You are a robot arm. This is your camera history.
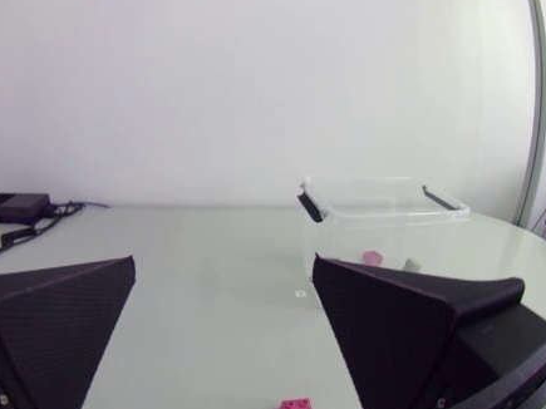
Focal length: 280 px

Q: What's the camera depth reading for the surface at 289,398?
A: 28.6 centimetres.
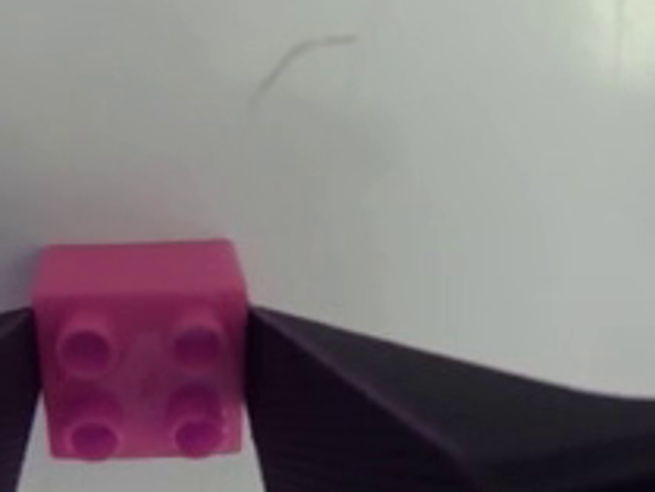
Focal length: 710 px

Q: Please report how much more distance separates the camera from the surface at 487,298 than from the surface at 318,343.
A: 5.5 centimetres.
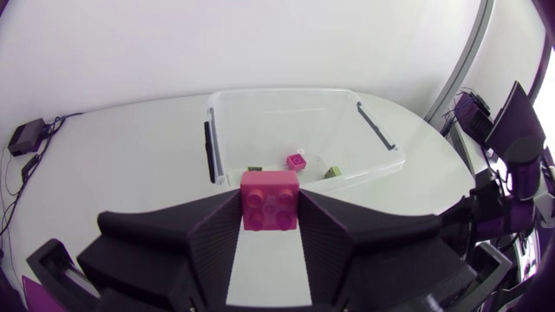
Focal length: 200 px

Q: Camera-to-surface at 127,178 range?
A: 34.3 centimetres.
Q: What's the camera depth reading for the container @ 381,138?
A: 31.1 centimetres.
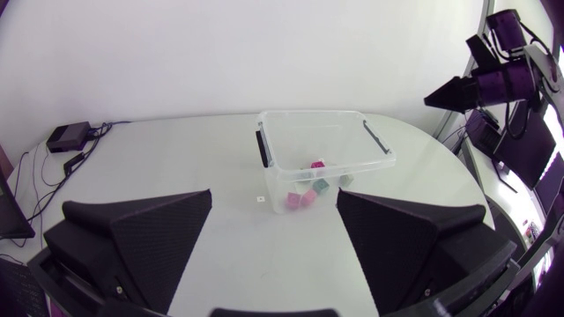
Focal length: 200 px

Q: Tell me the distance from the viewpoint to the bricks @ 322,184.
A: 37.7 centimetres.
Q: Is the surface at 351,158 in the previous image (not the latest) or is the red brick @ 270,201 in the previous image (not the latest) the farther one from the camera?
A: The surface at 351,158 in the previous image (not the latest).
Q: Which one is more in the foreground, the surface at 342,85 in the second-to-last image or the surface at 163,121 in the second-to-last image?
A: The surface at 163,121 in the second-to-last image.
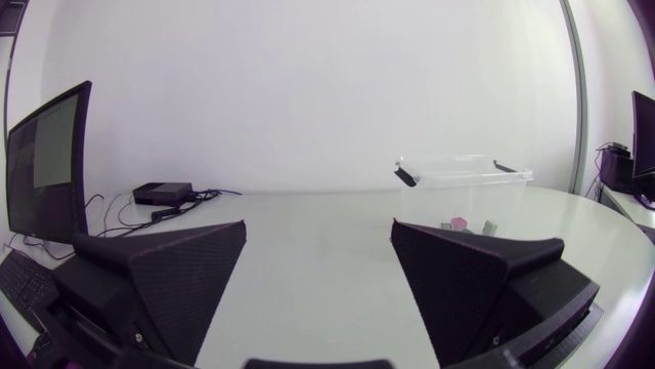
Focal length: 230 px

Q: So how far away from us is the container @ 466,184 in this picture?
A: 32.0 centimetres.
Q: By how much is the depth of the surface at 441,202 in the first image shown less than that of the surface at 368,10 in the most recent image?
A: 17.9 centimetres.
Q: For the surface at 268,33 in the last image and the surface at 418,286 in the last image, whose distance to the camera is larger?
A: The surface at 268,33 in the last image.
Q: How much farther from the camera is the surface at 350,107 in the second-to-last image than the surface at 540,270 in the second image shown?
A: 72.1 centimetres.
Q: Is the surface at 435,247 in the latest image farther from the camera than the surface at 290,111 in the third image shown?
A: No.
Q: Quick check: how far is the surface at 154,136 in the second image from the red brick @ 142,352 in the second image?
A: 3.5 centimetres.
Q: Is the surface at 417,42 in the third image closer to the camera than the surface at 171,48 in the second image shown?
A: No.
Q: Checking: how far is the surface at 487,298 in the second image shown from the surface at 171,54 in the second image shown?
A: 7.7 centimetres.
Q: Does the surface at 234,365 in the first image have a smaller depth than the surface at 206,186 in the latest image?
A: Yes.
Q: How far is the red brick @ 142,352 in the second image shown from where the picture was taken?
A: 10.0 centimetres.
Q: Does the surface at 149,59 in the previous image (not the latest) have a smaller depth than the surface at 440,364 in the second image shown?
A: No.
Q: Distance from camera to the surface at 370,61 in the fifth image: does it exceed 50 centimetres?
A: Yes.
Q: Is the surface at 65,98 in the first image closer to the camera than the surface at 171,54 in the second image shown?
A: No.
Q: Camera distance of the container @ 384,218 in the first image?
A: 36.5 centimetres.
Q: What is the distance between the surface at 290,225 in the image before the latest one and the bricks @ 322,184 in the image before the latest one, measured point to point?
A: 13.3 centimetres.
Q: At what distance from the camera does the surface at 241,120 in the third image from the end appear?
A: 33.2 centimetres.
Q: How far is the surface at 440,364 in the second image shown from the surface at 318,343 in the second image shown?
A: 1.6 centimetres.
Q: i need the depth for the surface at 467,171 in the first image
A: 94.1 centimetres.
